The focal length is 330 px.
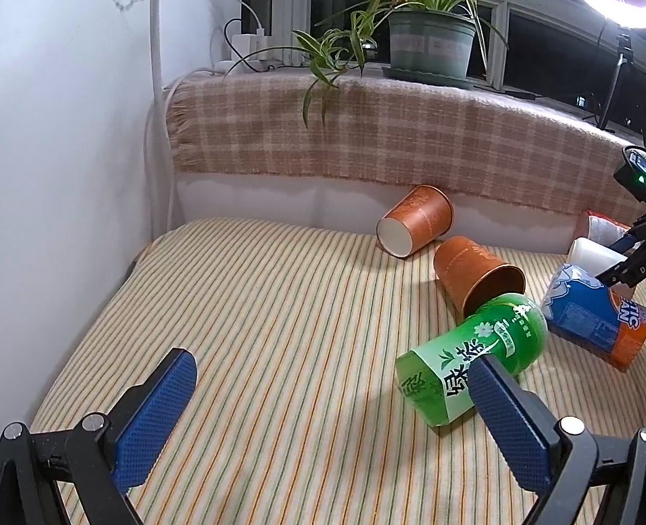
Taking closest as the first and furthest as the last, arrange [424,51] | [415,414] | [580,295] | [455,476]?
[455,476]
[415,414]
[580,295]
[424,51]

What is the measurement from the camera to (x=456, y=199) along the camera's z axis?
1.321 ft

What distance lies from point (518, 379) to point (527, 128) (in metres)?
0.297

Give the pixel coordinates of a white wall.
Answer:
[18,164]

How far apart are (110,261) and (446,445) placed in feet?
1.349

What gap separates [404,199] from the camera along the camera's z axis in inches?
15.05

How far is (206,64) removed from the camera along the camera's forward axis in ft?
1.547

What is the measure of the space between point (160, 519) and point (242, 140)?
416 millimetres

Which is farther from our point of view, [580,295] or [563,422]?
[580,295]

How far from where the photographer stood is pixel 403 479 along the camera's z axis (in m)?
0.173

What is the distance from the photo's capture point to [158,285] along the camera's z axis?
330 millimetres

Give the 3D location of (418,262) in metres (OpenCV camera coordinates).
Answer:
(0.110, 0.000, 0.370)

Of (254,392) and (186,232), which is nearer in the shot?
(254,392)

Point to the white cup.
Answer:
[592, 255]

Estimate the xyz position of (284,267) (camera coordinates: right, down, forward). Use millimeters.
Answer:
(-43, 5, 360)

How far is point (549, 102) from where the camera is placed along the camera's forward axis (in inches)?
34.37

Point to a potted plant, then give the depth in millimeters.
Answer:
[429, 41], 369 millimeters

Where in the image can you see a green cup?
(471, 356)

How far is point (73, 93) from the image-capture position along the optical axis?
0.236m

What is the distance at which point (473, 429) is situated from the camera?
199mm

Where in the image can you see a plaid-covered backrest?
(380, 137)

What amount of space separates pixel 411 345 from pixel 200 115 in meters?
0.380
